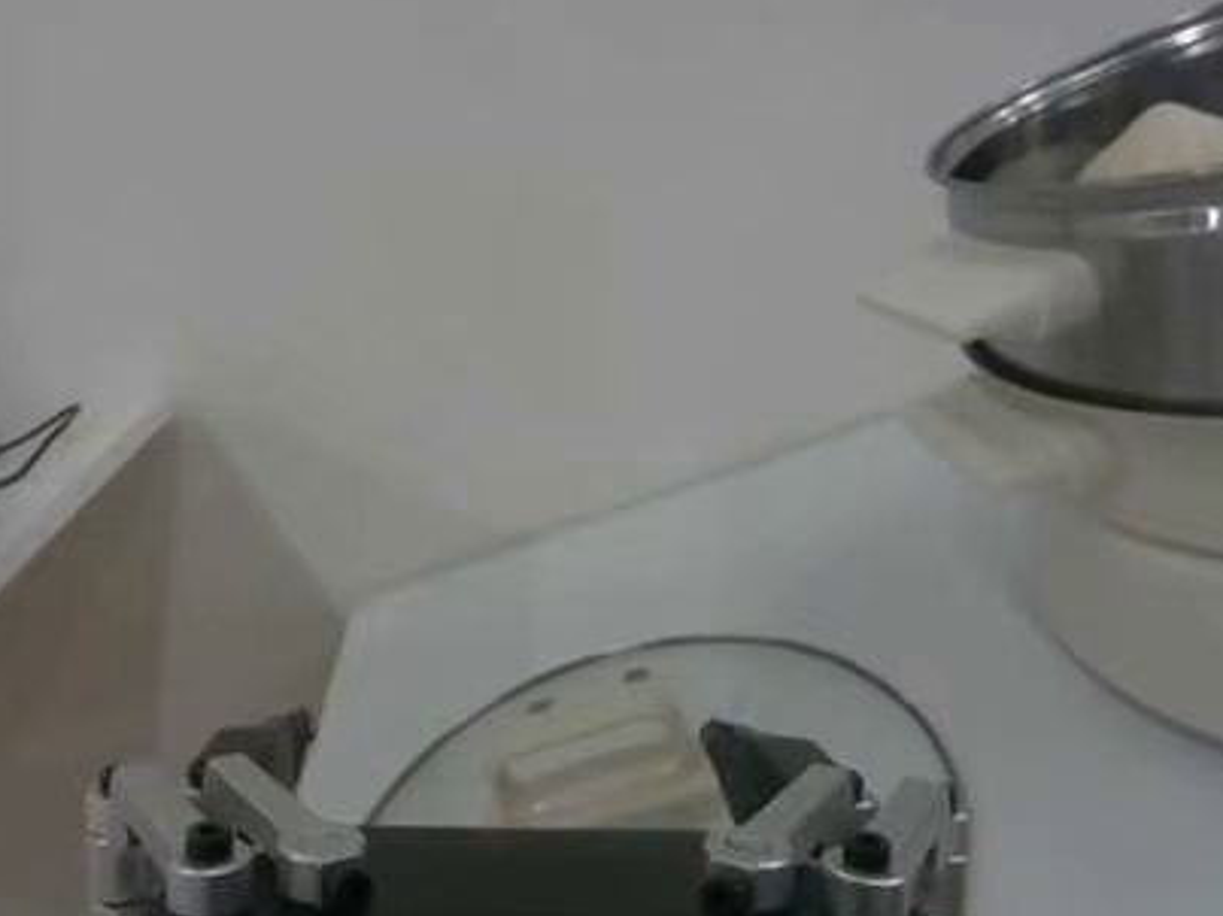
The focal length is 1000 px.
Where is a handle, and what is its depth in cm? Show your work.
Location: (975, 289)
Edge pixels: (866, 289), (1097, 289)
Size in pixels = 1097 - 866 = 231 px
Actual size ≈ 7.8 cm
Distance = focal length * actual size / size in pixels = 1000 * 7.8 / 231 = 33.8 cm
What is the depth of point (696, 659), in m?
0.54
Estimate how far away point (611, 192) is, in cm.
65.8
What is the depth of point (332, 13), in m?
0.63
